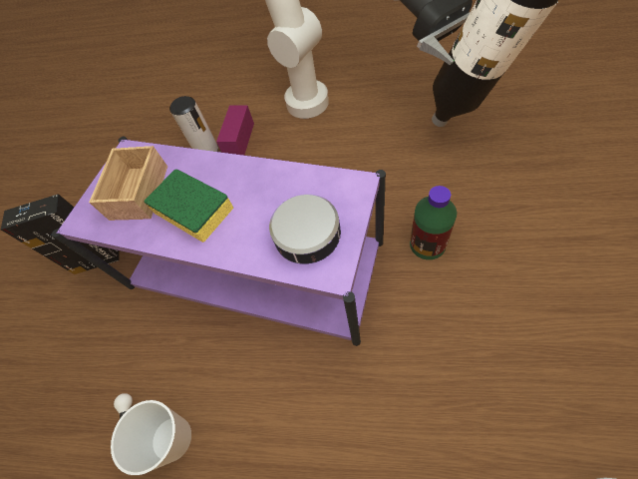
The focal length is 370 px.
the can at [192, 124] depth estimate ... 29.7 inches
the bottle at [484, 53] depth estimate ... 20.1 inches
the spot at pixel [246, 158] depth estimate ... 22.0 inches
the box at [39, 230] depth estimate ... 24.0 inches
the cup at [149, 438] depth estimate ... 21.7 inches
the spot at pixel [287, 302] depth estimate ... 24.7 inches
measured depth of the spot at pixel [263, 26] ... 42.5 inches
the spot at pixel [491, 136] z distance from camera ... 30.2 inches
